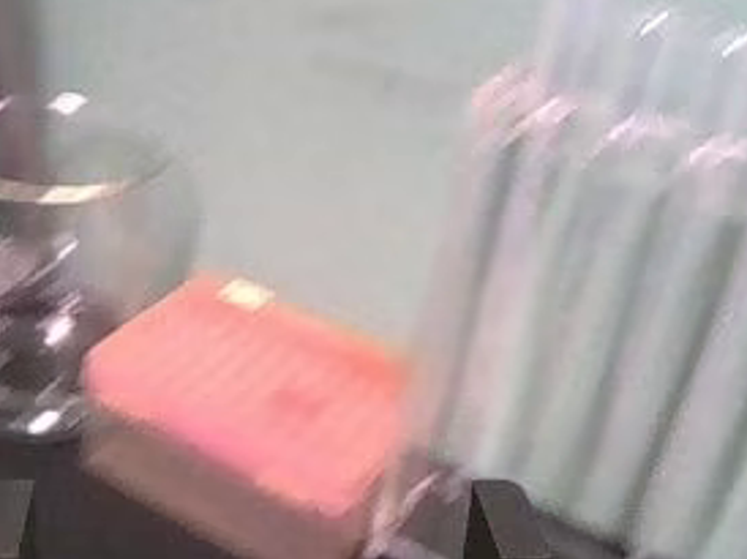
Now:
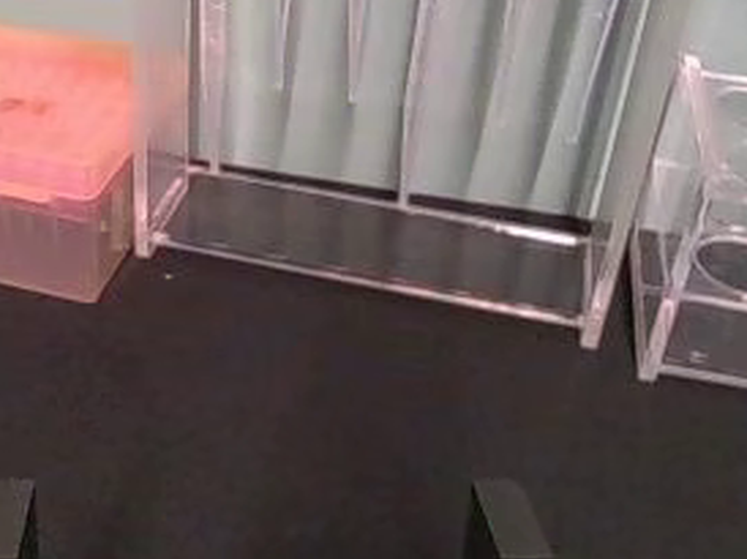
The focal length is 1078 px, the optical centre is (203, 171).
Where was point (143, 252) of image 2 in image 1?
[372, 554]
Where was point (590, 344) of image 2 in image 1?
out of view
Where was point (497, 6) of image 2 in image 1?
out of view
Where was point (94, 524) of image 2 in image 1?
out of view
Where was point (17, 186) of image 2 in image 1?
[278, 481]
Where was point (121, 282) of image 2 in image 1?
out of view
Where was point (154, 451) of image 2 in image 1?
out of view
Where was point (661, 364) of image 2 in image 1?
out of view
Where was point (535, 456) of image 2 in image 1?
out of view
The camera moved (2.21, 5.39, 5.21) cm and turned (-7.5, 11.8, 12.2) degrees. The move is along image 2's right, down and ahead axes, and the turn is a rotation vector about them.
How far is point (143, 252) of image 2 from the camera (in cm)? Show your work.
In image 1: (372, 554)
Lens distortion: small
With the camera's turn undone = (372, 554) rotated by (7.5, -11.8, -12.2) degrees = (206, 378)
Shift in y = 378 − 252 = 126 px
Pixels from centre = 378 − 171 = 207 px
Depth = (focal length × move down − pixels from centre × move ahead) ÷ shift = (1078 × 5.39 − 207 × 5.21) ÷ 126 = (5810.42 − 1078.47) ÷ 126 = 4731.95 ÷ 126 = 37.6 cm
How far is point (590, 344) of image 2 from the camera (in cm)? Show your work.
In image 1: out of view, so can't triangulate
Estimated depth ≈ 33.3 cm
